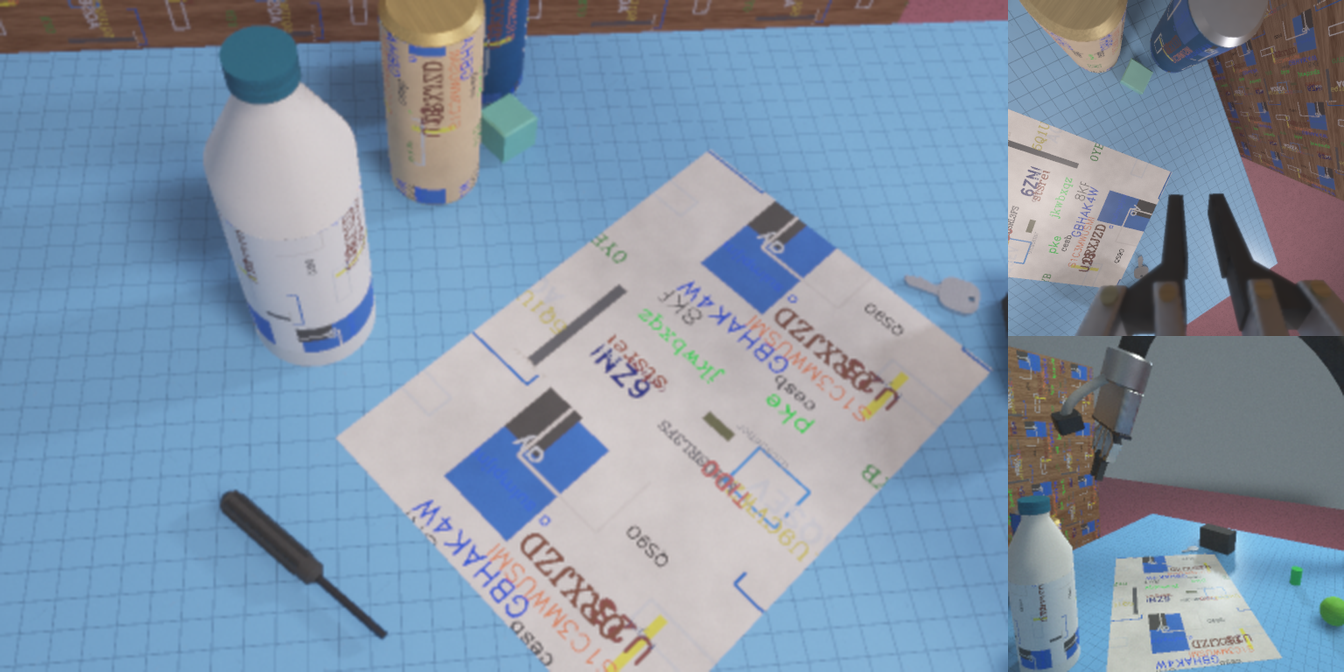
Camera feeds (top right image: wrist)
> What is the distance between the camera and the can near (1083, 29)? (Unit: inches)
4 inches
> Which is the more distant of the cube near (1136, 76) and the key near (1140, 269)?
the key
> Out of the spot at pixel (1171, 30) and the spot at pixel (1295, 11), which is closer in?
the spot at pixel (1171, 30)
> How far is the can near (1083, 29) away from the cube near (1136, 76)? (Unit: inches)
5 inches
